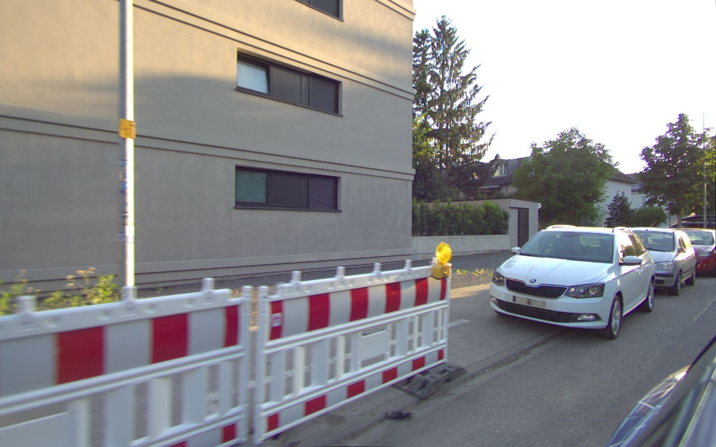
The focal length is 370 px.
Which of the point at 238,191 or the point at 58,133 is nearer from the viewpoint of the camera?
the point at 58,133

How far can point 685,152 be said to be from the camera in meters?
22.7

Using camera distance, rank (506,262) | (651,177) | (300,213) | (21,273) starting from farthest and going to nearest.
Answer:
(651,177) → (300,213) → (21,273) → (506,262)

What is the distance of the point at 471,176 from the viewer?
36652 millimetres

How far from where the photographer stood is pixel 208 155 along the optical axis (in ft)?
29.2

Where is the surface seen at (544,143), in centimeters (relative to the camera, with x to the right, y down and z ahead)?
(1513, -576, 2933)

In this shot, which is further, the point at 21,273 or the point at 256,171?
the point at 256,171

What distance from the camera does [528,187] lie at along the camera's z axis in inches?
1237

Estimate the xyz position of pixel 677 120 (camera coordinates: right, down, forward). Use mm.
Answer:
(20202, -5902, 23057)

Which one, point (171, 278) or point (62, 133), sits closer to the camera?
point (62, 133)

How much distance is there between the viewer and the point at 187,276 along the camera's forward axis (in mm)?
8545

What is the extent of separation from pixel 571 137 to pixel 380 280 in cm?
2710

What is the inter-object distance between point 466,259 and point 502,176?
1173 inches

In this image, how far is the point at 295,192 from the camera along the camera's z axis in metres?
10.7

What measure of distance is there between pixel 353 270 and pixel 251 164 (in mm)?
4182

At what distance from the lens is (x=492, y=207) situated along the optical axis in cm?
1795

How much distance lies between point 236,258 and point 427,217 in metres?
8.43

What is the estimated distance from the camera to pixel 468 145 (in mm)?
38355

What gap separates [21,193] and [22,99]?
165cm

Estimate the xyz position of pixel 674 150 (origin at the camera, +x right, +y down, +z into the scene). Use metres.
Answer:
(19.67, -4.08, 22.71)

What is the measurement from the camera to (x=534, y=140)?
3127 cm

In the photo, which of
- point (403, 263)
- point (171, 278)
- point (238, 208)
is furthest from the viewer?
point (403, 263)

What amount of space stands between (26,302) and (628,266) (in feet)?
33.0
